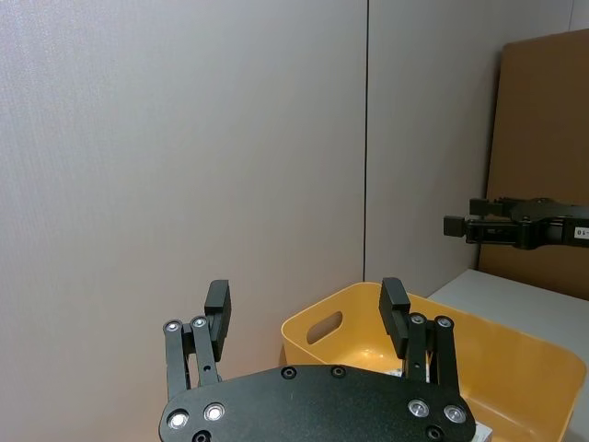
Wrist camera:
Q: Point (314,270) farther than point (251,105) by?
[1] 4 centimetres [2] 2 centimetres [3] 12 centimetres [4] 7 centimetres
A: [3] 12 centimetres
